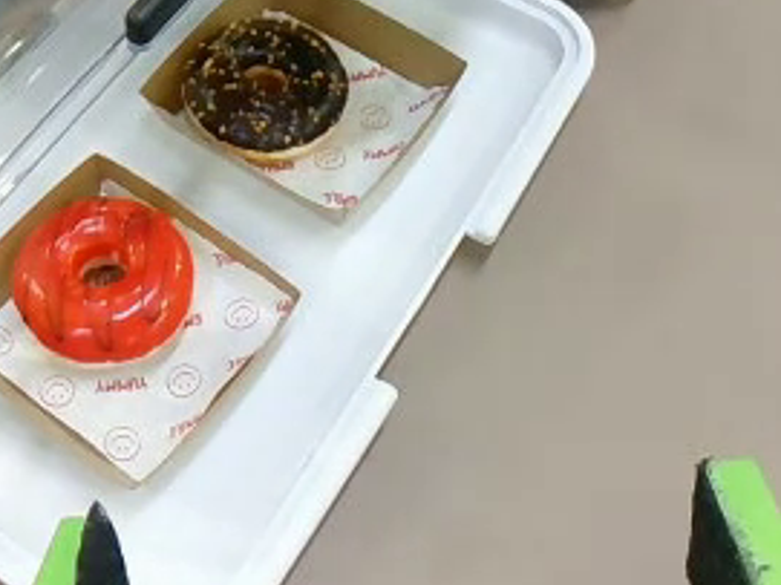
Question: If this image were shown on a transparent display and viewed from its back, is the red glazed donut at pixel <105, 269> to the right or left of the chocolate donut at pixel <266, 82>?
Answer: right

Question: If I tell a helper to swap the red glazed donut at pixel <105, 269> with the chocolate donut at pixel <266, 82>, in which direction would they carry the chocolate donut at pixel <266, 82> across the image, right or left?
Answer: left

Question: If you had to point to where the box at pixel <151, 422> isn't, would you point right or left of centre?
Answer: right

